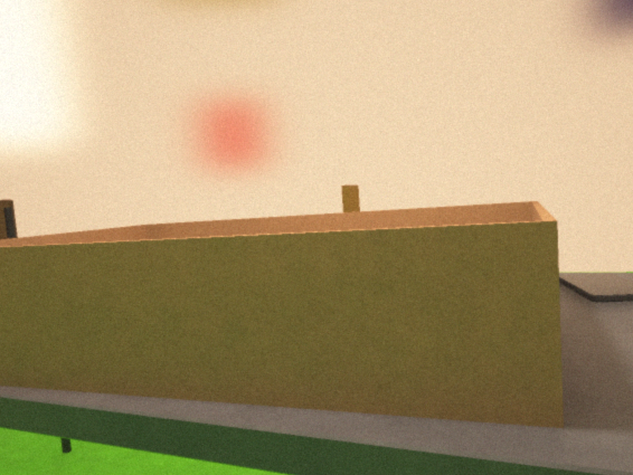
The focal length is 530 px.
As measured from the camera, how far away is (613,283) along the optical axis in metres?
0.674

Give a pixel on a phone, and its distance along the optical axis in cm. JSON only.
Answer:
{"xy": [607, 287], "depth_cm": 64.8}

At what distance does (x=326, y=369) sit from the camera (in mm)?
353

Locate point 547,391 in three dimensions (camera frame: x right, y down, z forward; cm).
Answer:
(13.3, 8.9, 30.4)

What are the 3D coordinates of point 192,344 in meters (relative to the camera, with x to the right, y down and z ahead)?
(-0.090, 0.078, 0.389)

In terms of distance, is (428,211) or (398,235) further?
(428,211)

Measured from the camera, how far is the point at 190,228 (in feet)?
2.772

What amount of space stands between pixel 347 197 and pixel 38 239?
6.386 ft

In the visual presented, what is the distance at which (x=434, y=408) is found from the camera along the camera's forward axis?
32.9 cm

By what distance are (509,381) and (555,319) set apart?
46 millimetres

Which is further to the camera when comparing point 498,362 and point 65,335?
point 65,335

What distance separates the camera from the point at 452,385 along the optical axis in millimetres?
324

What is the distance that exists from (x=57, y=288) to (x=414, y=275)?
288 millimetres

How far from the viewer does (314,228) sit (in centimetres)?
76.9

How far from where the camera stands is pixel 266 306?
1.196 feet

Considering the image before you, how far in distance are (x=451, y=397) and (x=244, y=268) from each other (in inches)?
6.26

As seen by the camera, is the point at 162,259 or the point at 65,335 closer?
the point at 162,259

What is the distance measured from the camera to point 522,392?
309 mm
